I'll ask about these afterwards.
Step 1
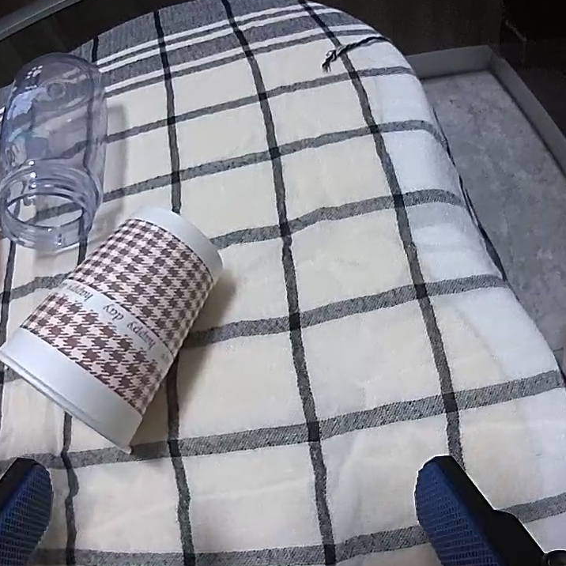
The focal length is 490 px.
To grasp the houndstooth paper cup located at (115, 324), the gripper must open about 5.6 cm.
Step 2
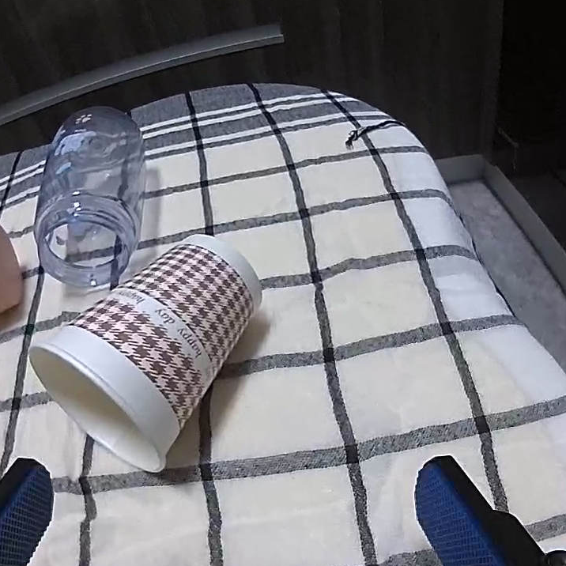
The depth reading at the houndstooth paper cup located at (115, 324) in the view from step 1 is 18.1 cm.
